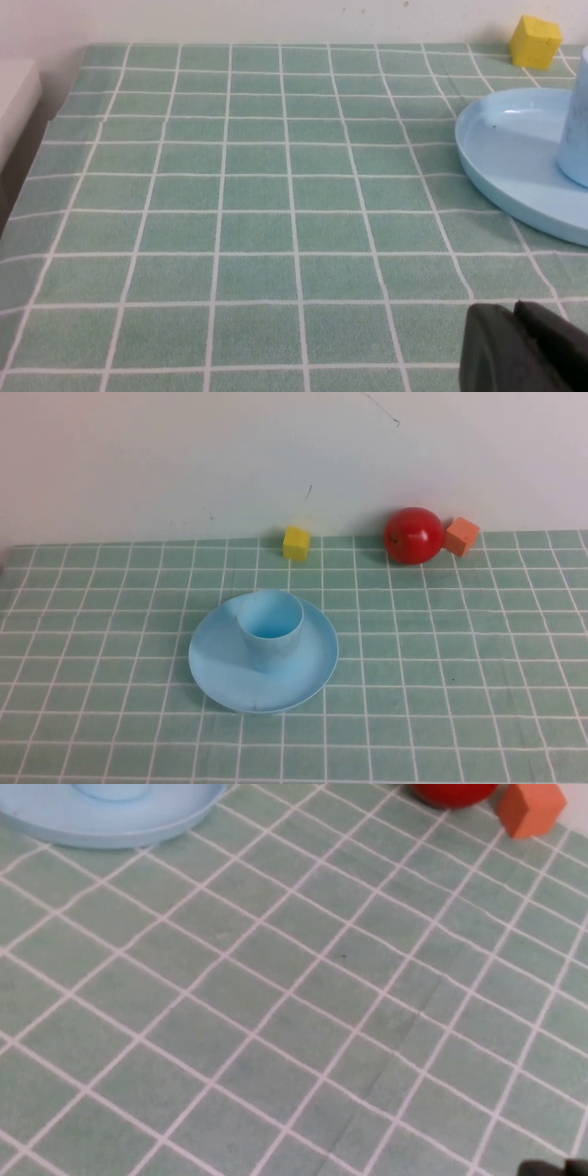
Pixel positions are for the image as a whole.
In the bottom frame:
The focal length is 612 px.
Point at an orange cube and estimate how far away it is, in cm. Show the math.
Location: (532, 806)
Endpoints: (496, 811), (561, 811)
Apparent size = 561 - 496 = 65 px
Physical size ≈ 5.1 cm
Depth = focal length · physical size / apparent size = 612 · 5.1 / 65 = 48.0 cm
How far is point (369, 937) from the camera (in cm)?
40.6
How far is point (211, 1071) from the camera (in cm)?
32.3
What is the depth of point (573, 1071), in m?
0.374
